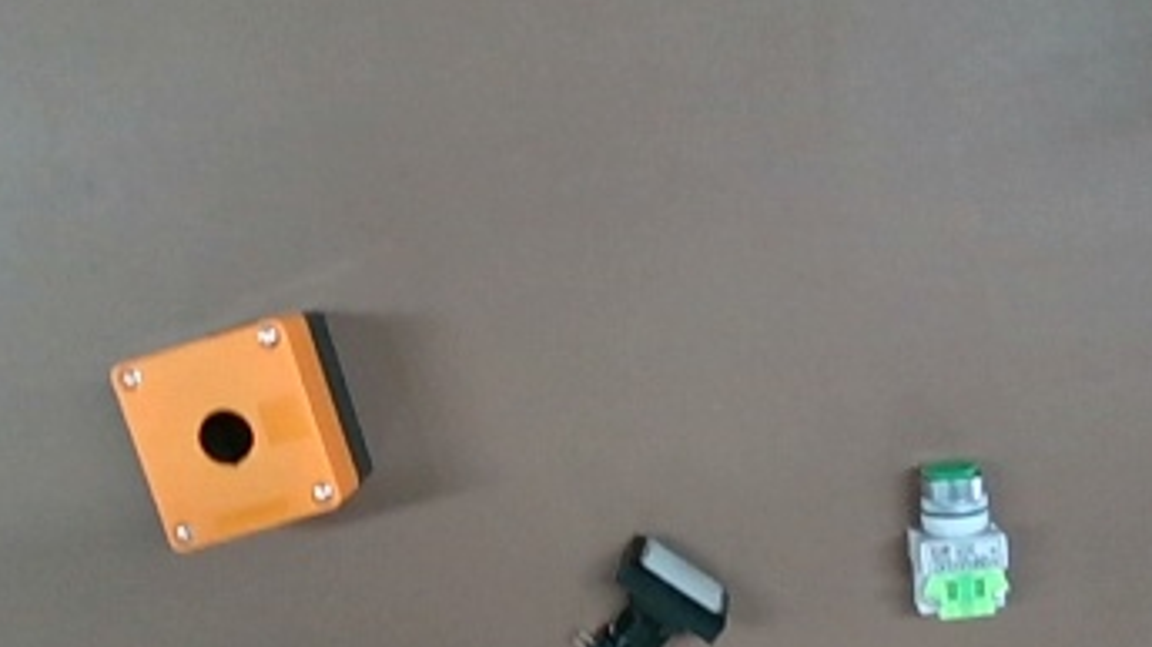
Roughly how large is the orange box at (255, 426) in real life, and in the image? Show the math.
True span ~ 8.5 cm
Edge pixels: (143, 461), (351, 398)
Apparent span = sqrt((351 - 143)**2 + (461 - 398)**2) = 217 px
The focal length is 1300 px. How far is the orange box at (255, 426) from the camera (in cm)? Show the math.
Depth = focal length * true span / apparent span = 1300 * 8.5 / 217 = 50.9 cm
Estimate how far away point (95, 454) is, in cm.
56.7
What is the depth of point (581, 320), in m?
0.557
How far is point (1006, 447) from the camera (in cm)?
56.6
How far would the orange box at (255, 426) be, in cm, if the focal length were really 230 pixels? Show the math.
Depth = focal length * true span / apparent span = 230 * 8.5 / 217 = 9.0 cm
